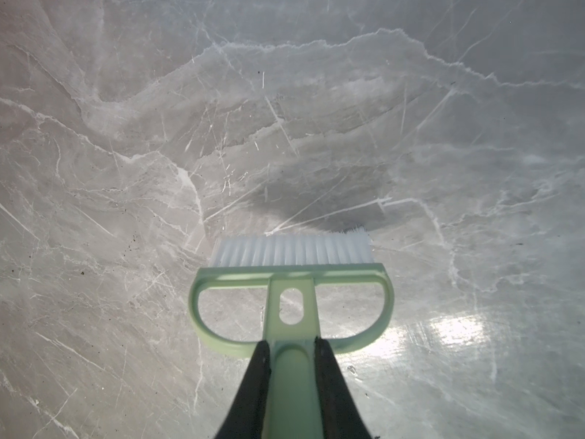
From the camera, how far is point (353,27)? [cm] It's 16.7 centimeters away.
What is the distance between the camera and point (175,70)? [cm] It's about 21.6 centimeters away.
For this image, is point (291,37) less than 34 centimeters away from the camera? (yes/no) yes
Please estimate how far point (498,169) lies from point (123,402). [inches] Looks like 15.7 inches.
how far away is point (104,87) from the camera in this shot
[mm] Somewhere near 245 millimeters.
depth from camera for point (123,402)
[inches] Point (123,402) sits about 10.9 inches away.
